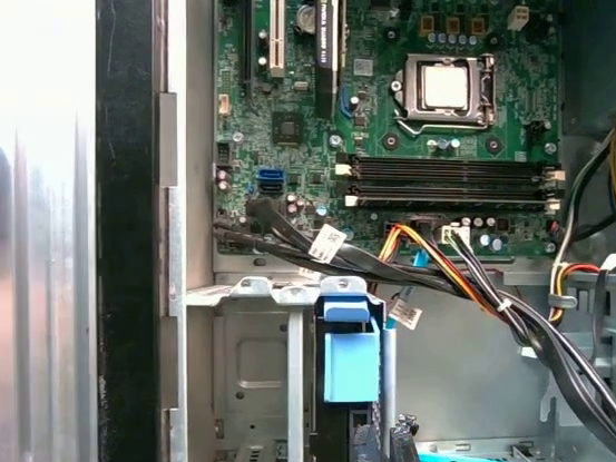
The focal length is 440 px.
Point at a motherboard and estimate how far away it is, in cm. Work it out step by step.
Position in the image: (372, 116)
Edge pixels: (216, 130), (558, 130)
Apparent size = 558 − 216 = 342 px
Real size ≈ 24.3 cm
Distance from the camera = focal length × real size / apparent size = 440 × 24.3 / 342 = 31.3 cm
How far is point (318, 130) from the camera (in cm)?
30.2
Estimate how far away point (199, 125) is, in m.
0.259
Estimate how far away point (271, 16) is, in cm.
28.4
